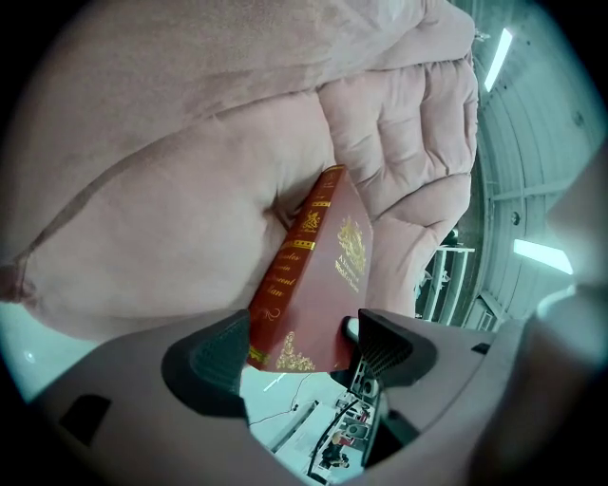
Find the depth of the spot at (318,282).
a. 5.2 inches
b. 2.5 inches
a.
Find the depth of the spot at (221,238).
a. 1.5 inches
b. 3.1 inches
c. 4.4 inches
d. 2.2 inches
b.
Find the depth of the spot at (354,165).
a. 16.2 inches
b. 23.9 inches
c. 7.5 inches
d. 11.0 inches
d.
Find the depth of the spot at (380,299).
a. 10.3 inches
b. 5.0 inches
a.
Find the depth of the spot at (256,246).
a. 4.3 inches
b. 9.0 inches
a.
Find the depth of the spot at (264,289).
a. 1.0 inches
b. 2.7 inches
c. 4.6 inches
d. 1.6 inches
c.
